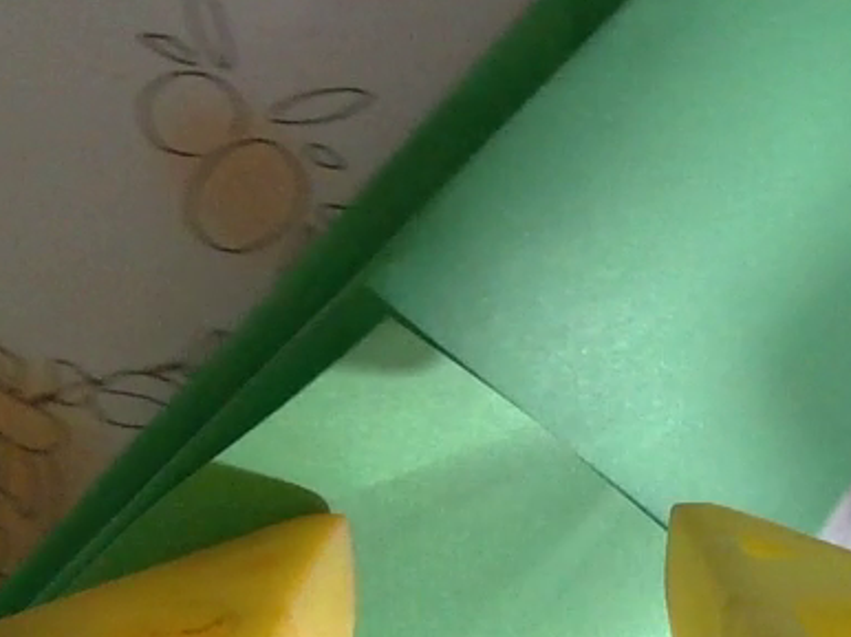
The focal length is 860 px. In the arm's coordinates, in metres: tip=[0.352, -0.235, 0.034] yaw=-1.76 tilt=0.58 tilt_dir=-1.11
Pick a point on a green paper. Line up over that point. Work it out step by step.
Green paper: at (730, 236)
Going straight down, the gripper lands at: (472, 516)
Offset right in the image: about 0.037 m
Offset up in the image: about 0.031 m
Image right, in the arm's axes = (cos(yaw), sin(yaw)) = (cos(-1.76), sin(-1.76)) = (-0.188, -0.982)
Image up, in the arm's axes = (-sin(yaw), cos(yaw)) = (0.982, -0.188)
Move = offset right * image right + offset up * image up = 0.037 * (-0.188, -0.982) + 0.031 * (0.982, -0.188) = (0.023, -0.042) m
New position = tip + move = (0.352, -0.235) + (0.023, -0.042) = (0.375, -0.277) m
Length of the move = sqrt(0.023^2 + (-0.042)^2) = 0.048 m
Lined up before moving (within 0.02 m)? 0.048 >= 0.02, so no
